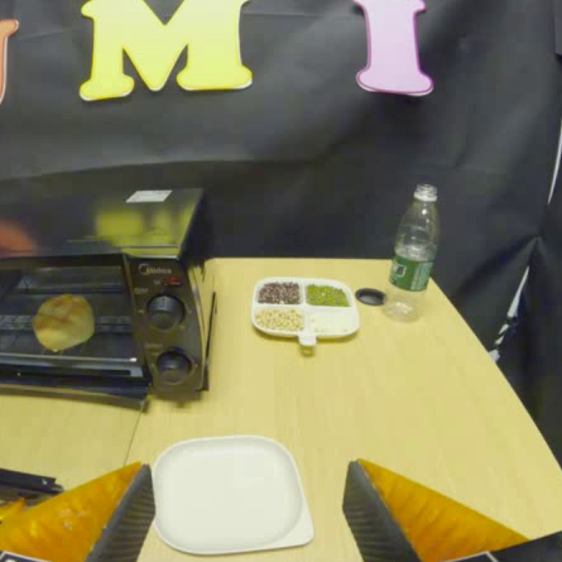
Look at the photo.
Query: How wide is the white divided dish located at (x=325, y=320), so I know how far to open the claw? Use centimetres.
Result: 15.5 cm.
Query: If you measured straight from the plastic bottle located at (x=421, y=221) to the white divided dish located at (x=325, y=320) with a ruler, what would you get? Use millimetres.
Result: 204 mm.
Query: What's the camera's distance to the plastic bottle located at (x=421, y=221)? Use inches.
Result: 19.1 in.
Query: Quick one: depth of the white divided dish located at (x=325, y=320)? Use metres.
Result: 0.558 m.
